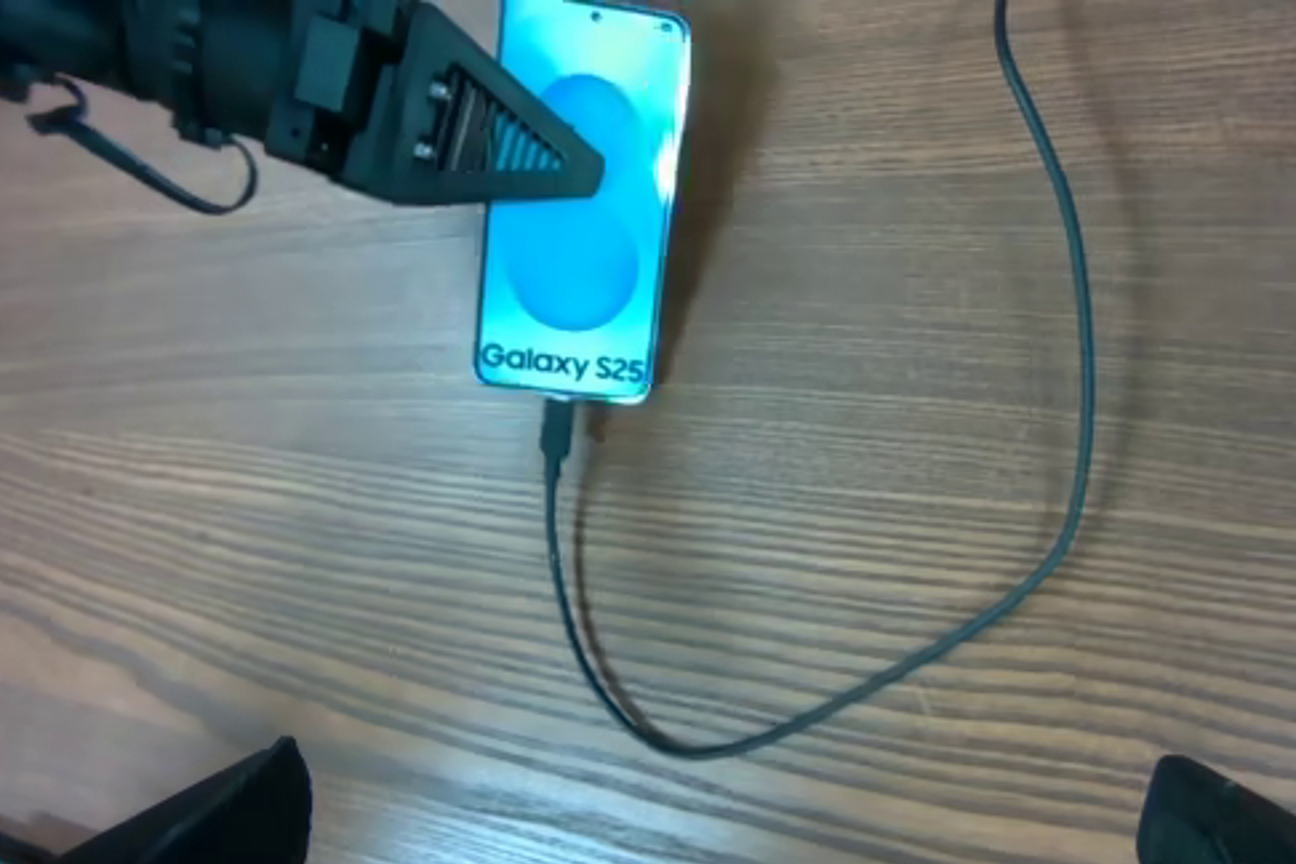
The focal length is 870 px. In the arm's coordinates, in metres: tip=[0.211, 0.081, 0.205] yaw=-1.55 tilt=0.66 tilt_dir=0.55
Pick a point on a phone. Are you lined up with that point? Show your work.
Phone: at (601, 54)
Where the gripper would land, going straight down: (958, 657)
Offset right in the picture: about -0.114 m
Offset up in the picture: about 0.214 m
Picture right, in the arm's axes = (cos(yaw), sin(yaw)) = (cos(-1.55), sin(-1.55)) = (0.021, -1.000)
Picture up, in the arm's axes = (-sin(yaw), cos(yaw)) = (1.000, 0.021)
Move = offset right * picture right + offset up * picture up = -0.114 * (0.021, -1.000) + 0.214 * (1.000, 0.021) = (0.212, 0.118) m
Goal = tip + move = (0.211, 0.081) + (0.212, 0.118) = (0.423, 0.199) m
Length of the move = sqrt(0.212^2 + 0.118^2) = 0.243 m
Lined up (within 0.02 m)? 0.243 >= 0.02, so no
